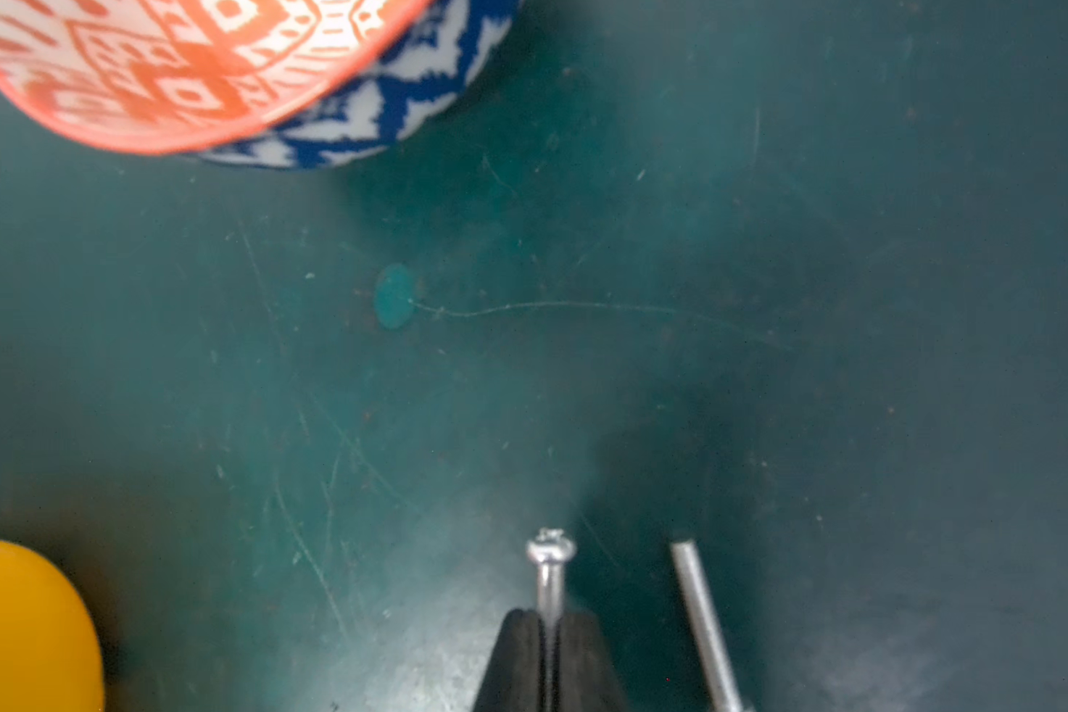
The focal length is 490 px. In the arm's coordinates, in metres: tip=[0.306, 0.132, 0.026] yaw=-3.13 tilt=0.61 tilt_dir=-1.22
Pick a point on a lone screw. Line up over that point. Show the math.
Lone screw: pixel (550, 561)
Going straight down, the gripper lands at: (537, 645)
Gap right in the picture ≈ 0.004 m
Gap up in the picture ≈ 0.016 m
Picture right, in the arm's axes = (cos(yaw), sin(yaw)) = (cos(-3.13), sin(-3.13)) = (-1.000, -0.012)
Picture up, in the arm's axes = (-sin(yaw), cos(yaw)) = (0.012, -1.000)
Move = gap right × picture right + gap up × picture up = 0.004 × (-1.000, -0.012) + 0.016 × (0.012, -1.000) = (-0.004, -0.016) m
Target = tip + move = (0.306, 0.132) + (-0.004, -0.016) = (0.302, 0.116) m
Distance to move = √((-0.004)² + (-0.016)²) = 0.016 m
Already lined up (within 0.02 m)? 0.016 < 0.02, so yes
